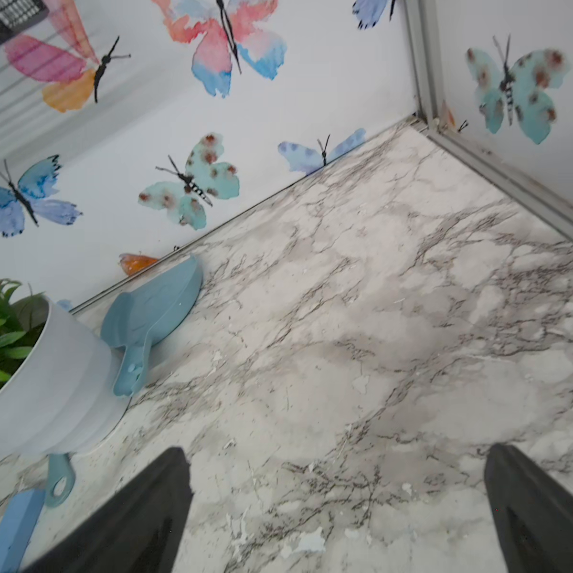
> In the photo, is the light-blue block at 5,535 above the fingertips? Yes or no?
No.
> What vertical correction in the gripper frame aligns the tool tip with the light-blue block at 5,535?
Down by 23.4 cm.
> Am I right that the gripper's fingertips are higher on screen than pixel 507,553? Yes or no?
Yes.
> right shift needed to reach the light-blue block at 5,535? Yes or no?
No.
